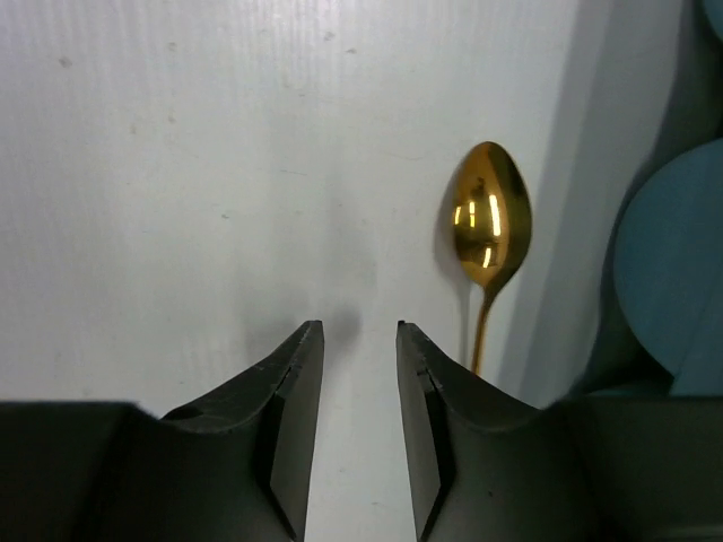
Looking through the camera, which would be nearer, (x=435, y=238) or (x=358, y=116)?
(x=358, y=116)

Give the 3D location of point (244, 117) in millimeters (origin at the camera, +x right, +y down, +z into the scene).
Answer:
(-32, -43, 125)

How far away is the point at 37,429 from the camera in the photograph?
33mm

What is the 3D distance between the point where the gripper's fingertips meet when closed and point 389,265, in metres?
0.030

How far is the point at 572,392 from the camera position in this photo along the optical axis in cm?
25.3

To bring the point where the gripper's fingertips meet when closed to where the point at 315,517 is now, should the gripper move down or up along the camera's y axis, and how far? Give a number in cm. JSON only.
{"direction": "down", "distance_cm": 9.3}

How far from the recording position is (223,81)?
119mm

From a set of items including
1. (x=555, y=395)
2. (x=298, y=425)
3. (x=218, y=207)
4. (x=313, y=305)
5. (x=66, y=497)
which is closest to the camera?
(x=66, y=497)

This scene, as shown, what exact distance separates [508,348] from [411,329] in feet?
0.330

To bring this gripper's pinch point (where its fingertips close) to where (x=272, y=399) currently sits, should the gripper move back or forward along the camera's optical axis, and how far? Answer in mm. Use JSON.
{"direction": "back", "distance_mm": 67}

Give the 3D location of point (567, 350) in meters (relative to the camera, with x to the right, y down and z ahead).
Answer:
(0.112, 0.043, 0.235)

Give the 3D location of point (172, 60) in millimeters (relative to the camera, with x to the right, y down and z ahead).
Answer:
(-47, -53, 112)

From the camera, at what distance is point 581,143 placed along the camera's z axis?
182 millimetres

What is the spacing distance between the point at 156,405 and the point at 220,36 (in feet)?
0.379

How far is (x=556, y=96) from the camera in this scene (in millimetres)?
167

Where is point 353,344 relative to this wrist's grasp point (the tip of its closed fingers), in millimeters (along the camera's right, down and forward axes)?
(-2, 9, 24)

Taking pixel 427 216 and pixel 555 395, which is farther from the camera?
pixel 555 395

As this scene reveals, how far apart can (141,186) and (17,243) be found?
0.034m

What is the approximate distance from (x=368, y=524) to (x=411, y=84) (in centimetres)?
20.4

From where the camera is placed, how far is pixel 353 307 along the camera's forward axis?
0.166 metres

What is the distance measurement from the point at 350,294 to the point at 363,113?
6.3cm

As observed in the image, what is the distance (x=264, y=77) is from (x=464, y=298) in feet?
0.383

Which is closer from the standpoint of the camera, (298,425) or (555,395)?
(298,425)

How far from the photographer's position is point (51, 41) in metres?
0.101

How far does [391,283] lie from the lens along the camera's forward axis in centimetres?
16.9

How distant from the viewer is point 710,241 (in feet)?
0.527

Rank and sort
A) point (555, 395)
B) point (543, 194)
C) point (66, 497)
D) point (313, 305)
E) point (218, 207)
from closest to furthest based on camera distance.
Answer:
point (66, 497), point (218, 207), point (313, 305), point (543, 194), point (555, 395)
